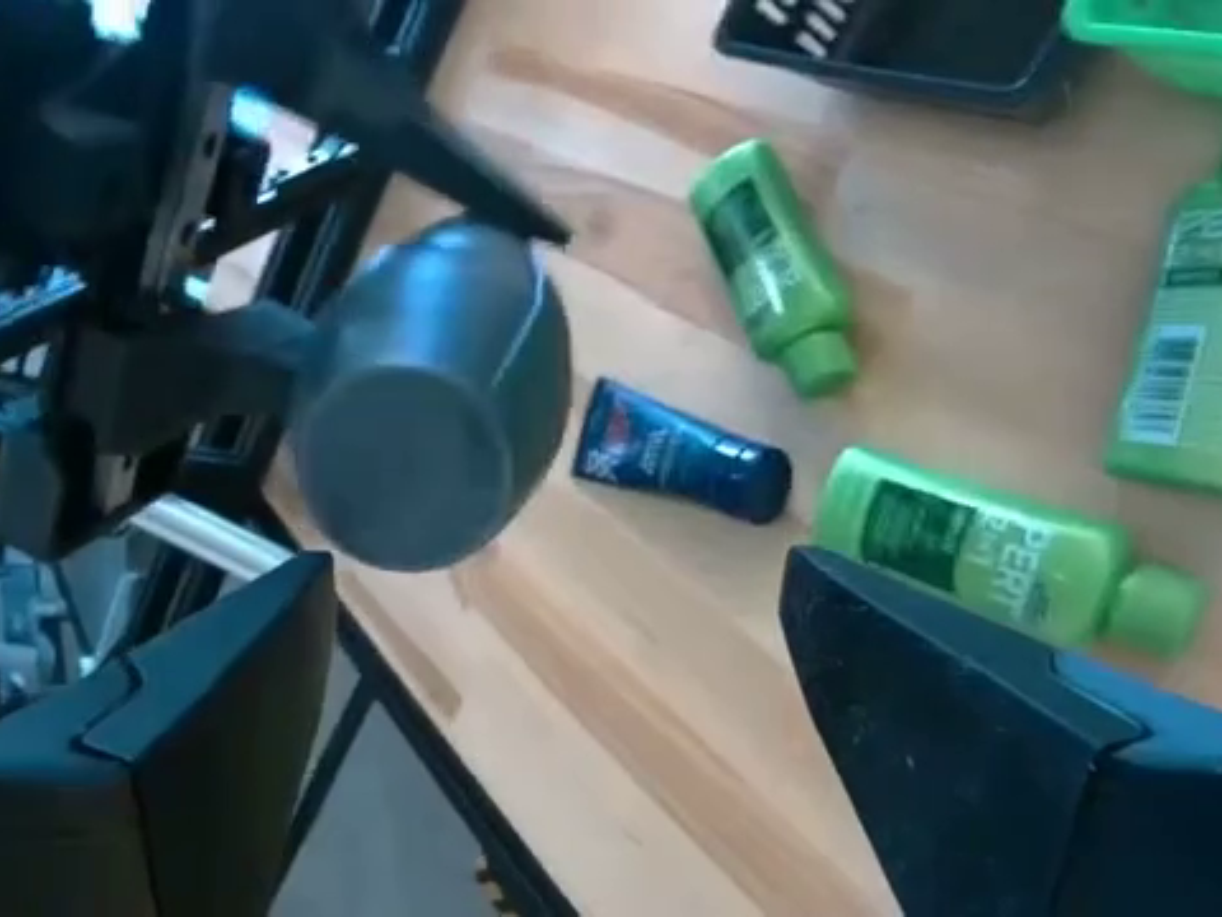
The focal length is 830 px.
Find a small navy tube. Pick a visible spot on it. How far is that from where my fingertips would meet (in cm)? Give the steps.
Where the fingertips would meet: at (579, 602), depth ≈ 10.9 cm
Small navy tube: at (678, 459), depth ≈ 31.2 cm
Ahead = object depth − fingertip depth = 31.2 − 10.9 = 20.3 cm
Right of the fingertips ≈ 5.7 cm
Down from the fingertips ≈ -1.9 cm
Straight-line distance = √(ahead² + right² + down²) = √(20.3² + 5.7² + (-1.9)²) = 21.2 cm
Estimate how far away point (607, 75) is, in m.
0.397
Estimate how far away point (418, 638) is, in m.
0.434
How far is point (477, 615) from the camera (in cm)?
40.6
